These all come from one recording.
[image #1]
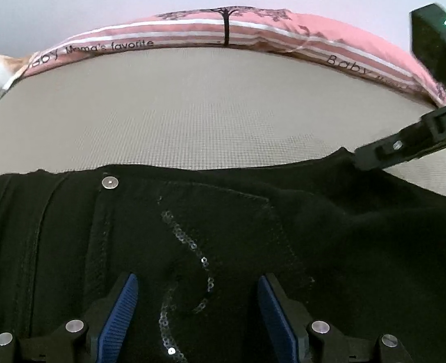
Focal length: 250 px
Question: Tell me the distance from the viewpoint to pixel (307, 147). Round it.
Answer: 24 cm

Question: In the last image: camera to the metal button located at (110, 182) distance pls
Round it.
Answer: 14 cm

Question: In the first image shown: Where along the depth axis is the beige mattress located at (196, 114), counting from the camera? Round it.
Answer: 26 cm

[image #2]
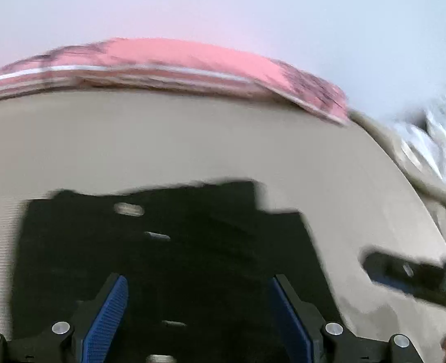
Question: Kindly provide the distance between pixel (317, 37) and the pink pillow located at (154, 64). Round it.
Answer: 49 cm

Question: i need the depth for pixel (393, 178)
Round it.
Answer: 49 cm

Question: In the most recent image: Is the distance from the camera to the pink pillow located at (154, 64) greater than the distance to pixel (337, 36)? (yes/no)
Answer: no

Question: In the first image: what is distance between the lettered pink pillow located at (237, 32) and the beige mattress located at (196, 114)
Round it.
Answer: 22 cm

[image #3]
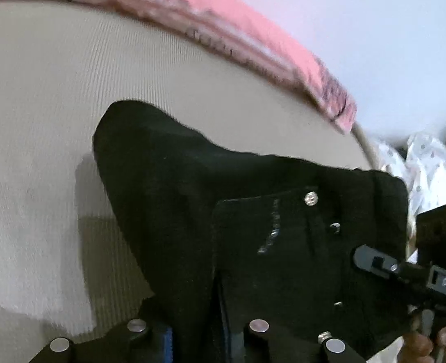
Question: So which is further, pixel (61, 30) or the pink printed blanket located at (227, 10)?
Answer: the pink printed blanket located at (227, 10)

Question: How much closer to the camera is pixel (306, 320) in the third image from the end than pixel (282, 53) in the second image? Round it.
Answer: 55 cm

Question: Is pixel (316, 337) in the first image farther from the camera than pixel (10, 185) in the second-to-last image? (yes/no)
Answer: no

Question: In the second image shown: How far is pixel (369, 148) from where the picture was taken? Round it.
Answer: 56 cm

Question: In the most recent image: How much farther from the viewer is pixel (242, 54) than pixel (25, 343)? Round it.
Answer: 29 cm

